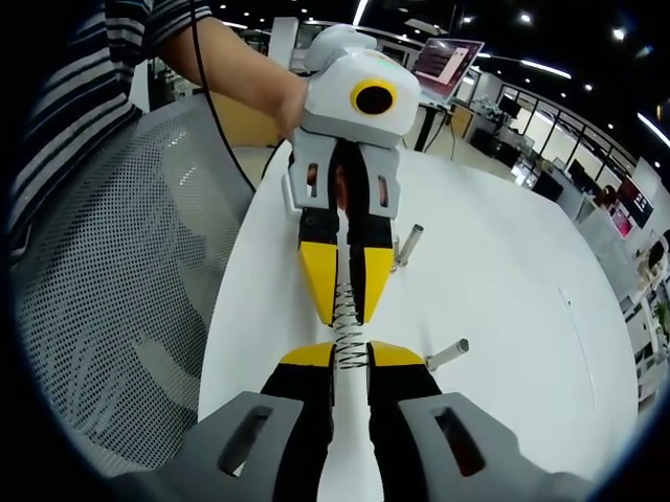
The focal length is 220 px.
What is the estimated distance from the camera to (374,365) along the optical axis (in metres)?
0.084

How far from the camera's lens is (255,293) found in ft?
0.672

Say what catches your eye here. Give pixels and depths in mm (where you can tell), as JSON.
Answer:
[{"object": "spring", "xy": [345, 327], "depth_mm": 130}, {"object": "grey mesh chair", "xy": [114, 260]}]

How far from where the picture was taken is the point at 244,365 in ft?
0.509

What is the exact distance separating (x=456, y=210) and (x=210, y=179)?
0.406m

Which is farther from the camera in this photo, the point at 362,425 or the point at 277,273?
the point at 277,273

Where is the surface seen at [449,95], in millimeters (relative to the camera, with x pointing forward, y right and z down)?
(442, 282, -408)

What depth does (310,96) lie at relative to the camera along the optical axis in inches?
4.21

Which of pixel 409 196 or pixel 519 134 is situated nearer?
pixel 409 196

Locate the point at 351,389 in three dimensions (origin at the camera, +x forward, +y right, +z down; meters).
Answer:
(0.158, 0.006, 0.118)

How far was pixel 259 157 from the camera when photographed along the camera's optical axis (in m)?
2.048

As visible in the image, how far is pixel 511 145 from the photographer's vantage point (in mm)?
3574

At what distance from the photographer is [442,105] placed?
46.1 cm

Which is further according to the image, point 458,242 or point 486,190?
point 486,190

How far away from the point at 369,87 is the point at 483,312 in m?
0.268

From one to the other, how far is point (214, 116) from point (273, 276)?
0.221 m

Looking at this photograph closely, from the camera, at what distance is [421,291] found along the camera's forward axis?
0.788 ft

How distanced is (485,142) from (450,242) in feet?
17.020
